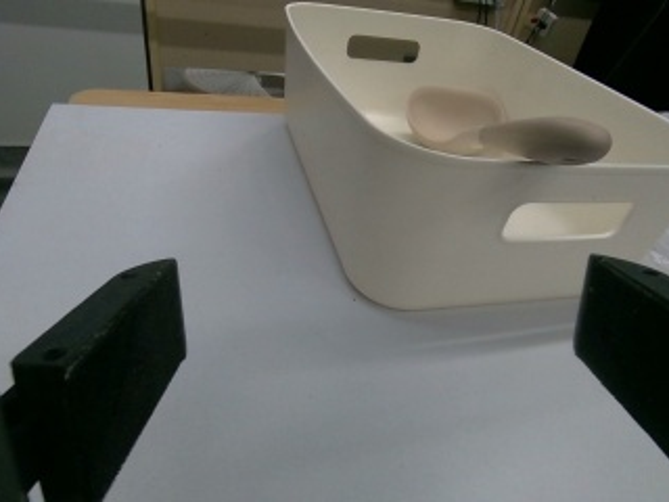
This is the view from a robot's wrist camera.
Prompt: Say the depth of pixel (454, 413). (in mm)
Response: 197 mm.

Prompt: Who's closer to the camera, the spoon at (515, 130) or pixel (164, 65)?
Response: The spoon at (515, 130).

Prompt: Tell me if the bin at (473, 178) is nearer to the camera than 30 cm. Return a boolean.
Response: True

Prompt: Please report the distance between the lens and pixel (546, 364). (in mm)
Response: 228 mm.

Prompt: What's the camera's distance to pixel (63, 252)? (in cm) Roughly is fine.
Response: 24 cm.

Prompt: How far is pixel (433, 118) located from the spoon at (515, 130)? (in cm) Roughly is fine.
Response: 23 cm.

